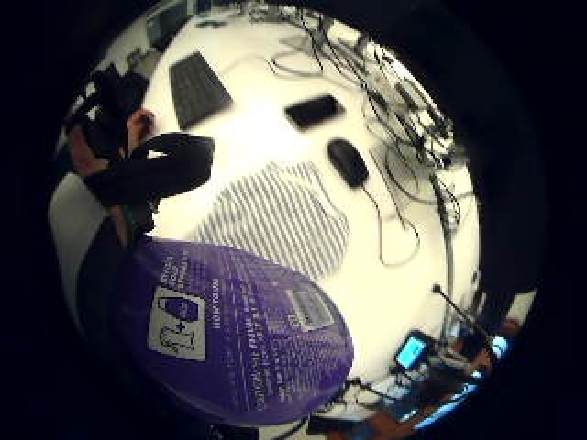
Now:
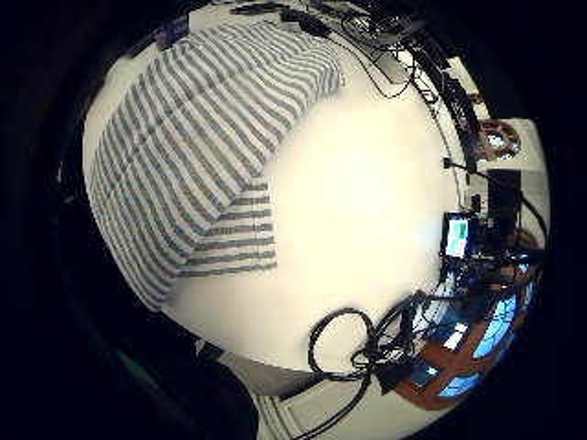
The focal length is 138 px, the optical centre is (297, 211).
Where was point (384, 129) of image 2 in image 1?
[359, 296]
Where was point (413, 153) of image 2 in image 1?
[385, 304]
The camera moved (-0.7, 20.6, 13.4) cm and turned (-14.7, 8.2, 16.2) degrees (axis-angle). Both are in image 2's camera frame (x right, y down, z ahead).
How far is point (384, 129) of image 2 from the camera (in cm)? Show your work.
In image 1: (359, 296)
Lens distortion: too large to triangulate
Depth by eye ~ 17.6 cm
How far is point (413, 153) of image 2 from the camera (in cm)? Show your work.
In image 1: (385, 304)
Lens distortion: too large to triangulate
Depth by eye ~ 20.7 cm
